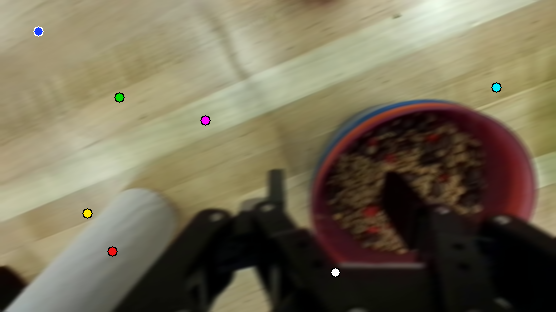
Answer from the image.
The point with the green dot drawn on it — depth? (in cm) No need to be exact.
22

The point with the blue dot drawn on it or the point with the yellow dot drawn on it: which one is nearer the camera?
point with the blue dot drawn on it

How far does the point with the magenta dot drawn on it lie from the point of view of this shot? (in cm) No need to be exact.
22

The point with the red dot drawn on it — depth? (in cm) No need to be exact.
18

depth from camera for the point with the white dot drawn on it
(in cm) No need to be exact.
8

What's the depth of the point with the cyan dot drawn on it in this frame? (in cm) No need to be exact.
21

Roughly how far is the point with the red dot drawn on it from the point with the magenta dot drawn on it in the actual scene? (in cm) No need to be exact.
10

